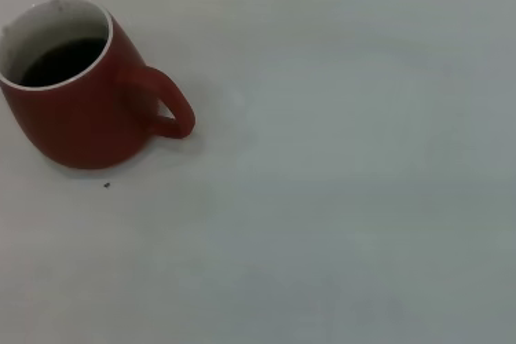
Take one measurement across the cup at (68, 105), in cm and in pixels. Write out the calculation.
Actual size ≈ 9.6 cm
Edge pixels: (31, 141), (133, 47)
Size in the image = √((133 - 31)² + (141 - 47)²) = 139 px
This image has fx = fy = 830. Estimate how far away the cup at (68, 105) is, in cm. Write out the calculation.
Depth = focal length · actual size / size in the image = 830 · 9.6 / 139 = 57.3 cm
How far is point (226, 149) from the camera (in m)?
0.591
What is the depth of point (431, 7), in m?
0.644
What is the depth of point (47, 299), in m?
0.541
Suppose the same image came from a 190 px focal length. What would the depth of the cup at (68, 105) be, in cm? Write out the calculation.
Depth = focal length · actual size / size in the image = 190 · 9.6 / 139 = 13.1 cm
